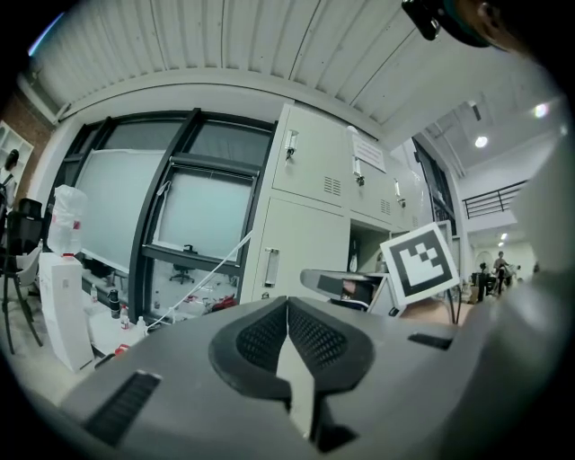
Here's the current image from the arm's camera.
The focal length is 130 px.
Question: How far into the scene is the spot at 269,209, counting from the camera, in inches?
Answer: 15.3 in

Question: Pick the farther one: the spot at 296,325 or the spot at 289,284.
Answer: the spot at 289,284

Question: From the spot at 289,284, how far is the spot at 269,209, in inches?
Answer: 8.7 in

Question: From where this photo was taken, how far away is the spot at 270,205, in inches?
Answer: 15.4 in

Question: For this image, is the camera closer to the spot at 306,143 or not, when compared with the spot at 410,225?
Answer: yes

Question: the depth at the spot at 358,164, in inches?
Answer: 20.5 in

Question: how far away is the spot at 358,164 from the spot at 296,325
Report lengths in inches.
Answer: 25.3 in

